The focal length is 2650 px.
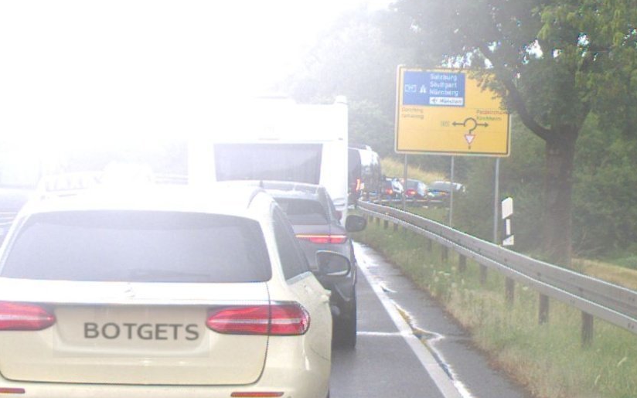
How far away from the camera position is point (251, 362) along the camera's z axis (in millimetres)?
12021

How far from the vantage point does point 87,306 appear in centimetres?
1201

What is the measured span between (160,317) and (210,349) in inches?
10.7

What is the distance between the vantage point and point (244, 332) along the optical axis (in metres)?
12.0

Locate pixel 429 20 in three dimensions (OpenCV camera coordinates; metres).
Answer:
(2.18, -3.47, 51.82)

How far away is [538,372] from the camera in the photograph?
67.7 ft

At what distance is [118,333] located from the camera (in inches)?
476

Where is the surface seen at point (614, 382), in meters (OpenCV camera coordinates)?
(2.05, 1.27, 18.34)

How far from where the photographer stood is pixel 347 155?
37.3 metres

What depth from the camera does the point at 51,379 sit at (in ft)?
39.5

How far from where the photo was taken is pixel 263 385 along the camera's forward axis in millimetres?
12024

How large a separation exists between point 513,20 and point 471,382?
31847 millimetres

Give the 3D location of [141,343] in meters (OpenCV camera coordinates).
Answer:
(-0.80, 0.65, 12.00)

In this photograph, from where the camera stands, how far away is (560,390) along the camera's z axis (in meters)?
18.8
